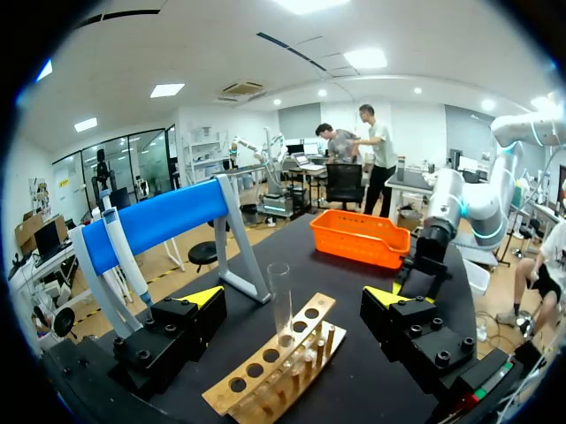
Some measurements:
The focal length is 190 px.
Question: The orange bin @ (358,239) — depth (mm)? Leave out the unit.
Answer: 469

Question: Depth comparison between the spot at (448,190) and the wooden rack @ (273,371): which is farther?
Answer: spot at (448,190)

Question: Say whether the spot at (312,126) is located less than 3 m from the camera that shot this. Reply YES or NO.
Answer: NO.

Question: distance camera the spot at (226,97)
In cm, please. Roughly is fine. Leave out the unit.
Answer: 375

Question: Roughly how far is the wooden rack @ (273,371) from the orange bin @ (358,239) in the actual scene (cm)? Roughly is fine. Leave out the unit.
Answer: 38

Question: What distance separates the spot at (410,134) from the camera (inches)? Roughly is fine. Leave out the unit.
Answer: 151

